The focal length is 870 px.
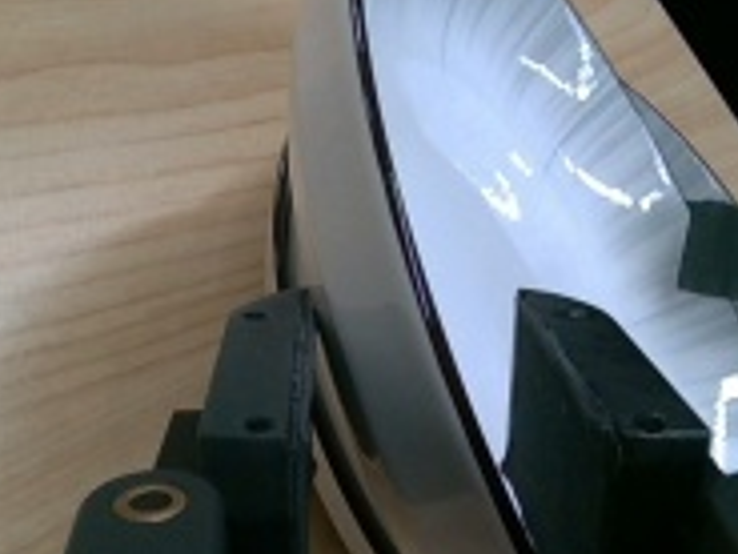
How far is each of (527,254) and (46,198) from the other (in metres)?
0.12

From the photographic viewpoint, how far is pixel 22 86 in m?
0.18

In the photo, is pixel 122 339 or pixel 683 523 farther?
pixel 122 339

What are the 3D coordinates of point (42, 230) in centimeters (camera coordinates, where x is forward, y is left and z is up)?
(16.6, 6.3, 0.9)

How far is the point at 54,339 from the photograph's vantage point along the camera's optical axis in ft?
0.52

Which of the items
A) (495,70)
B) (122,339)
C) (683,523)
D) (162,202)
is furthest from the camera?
(495,70)

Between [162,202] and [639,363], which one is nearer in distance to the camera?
[639,363]

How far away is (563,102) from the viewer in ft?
0.76

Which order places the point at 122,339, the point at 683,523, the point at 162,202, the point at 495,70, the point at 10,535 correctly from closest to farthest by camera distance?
the point at 683,523 < the point at 10,535 < the point at 122,339 < the point at 162,202 < the point at 495,70

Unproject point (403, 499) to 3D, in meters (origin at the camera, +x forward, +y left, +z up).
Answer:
(0.093, -0.004, -0.024)

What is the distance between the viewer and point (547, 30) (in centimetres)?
22.6

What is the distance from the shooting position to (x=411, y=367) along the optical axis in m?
0.09

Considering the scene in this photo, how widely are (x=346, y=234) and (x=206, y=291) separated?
3.64 inches

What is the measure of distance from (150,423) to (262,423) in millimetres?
91

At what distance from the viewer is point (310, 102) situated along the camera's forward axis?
0.11 meters

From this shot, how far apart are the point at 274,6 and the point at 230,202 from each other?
0.236 ft

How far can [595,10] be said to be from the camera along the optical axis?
376 millimetres

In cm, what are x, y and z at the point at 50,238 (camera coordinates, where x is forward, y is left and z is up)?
(16.5, 6.1, 0.7)

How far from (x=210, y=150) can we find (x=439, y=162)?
2.16 inches

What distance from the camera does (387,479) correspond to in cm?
9.4

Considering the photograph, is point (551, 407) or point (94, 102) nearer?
point (551, 407)

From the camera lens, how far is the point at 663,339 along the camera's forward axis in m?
0.23

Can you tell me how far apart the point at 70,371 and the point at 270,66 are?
0.350 feet
